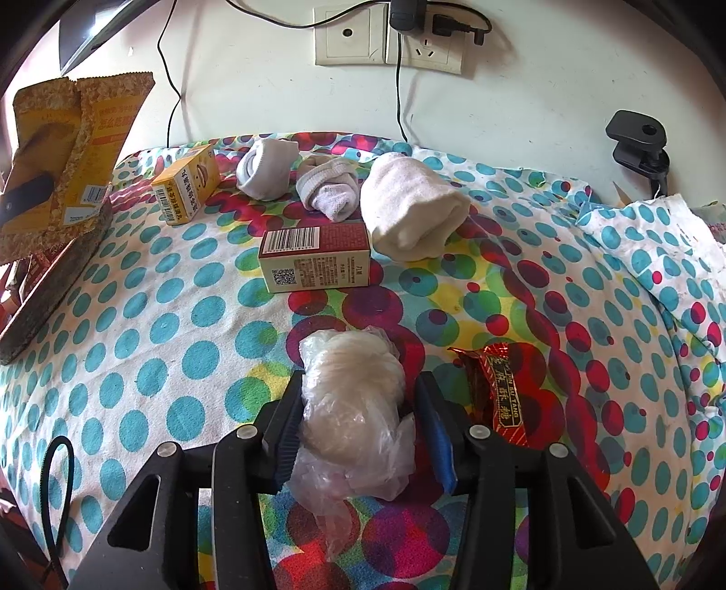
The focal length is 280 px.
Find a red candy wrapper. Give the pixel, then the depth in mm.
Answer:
(499, 395), 105 mm

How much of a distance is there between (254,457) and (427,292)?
132 mm

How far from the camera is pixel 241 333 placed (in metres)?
0.15

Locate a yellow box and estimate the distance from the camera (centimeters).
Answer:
(186, 191), 20.5 centimeters

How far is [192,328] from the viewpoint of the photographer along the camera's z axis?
0.15 meters

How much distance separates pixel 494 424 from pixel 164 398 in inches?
6.39

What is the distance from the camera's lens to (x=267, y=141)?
191 mm

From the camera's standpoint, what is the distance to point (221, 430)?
11.2 cm

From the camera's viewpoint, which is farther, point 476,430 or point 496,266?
point 496,266

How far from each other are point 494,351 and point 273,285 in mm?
127

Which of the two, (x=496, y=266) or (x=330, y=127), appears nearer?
(x=496, y=266)

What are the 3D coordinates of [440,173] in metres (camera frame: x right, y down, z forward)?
(0.088, -0.151, 0.277)

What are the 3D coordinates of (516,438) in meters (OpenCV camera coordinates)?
(0.064, 0.054, 0.093)

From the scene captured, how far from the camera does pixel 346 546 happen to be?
0.08 m

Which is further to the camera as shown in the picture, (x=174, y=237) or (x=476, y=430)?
(x=174, y=237)

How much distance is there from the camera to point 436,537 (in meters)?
0.08

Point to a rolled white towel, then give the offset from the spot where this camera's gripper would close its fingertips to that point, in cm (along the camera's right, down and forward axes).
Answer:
(413,213), offset (2.8, -9.0, 2.1)

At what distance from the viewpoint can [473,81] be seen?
8.48 inches

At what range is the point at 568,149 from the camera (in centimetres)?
23.2

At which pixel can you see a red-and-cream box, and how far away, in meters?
(315, 258), 0.146 meters

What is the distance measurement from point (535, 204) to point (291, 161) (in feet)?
0.82
